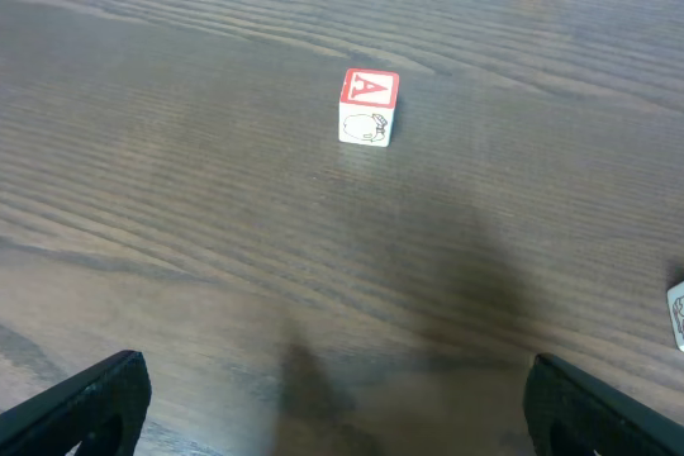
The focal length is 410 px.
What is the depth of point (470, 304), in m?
0.196
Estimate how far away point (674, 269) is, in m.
0.203
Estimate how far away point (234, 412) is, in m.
0.173
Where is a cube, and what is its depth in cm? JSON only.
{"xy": [369, 99], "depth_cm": 22.4}
